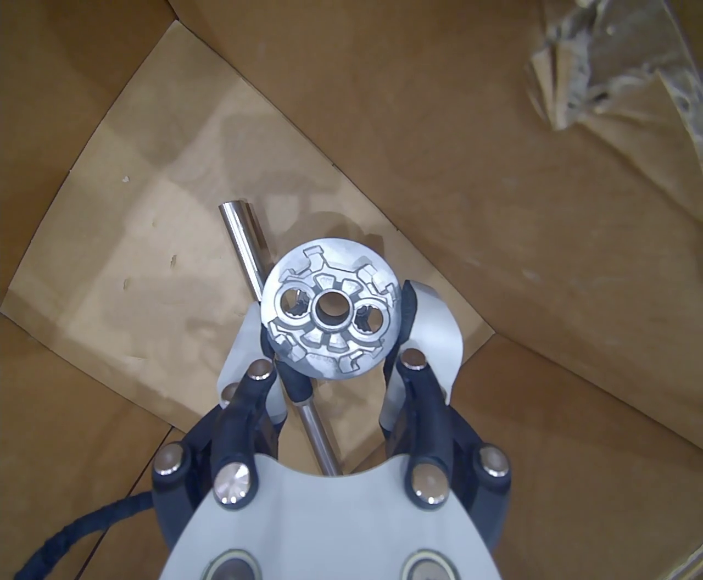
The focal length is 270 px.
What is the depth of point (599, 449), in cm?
11.0
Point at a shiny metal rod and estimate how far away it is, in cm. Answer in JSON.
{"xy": [241, 241], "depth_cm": 14.8}
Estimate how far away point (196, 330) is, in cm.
17.3
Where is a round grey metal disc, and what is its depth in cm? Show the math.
Position in the image: (329, 286)
Opposite edges: (327, 238), (333, 379)
Apparent span = √((333 - 327)² + (379 - 238)²) = 141 px
Physical span ≈ 5.6 cm
Distance = focal length · physical span / apparent span = 270 · 5.6 / 141 = 10.7 cm
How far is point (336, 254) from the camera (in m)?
0.106
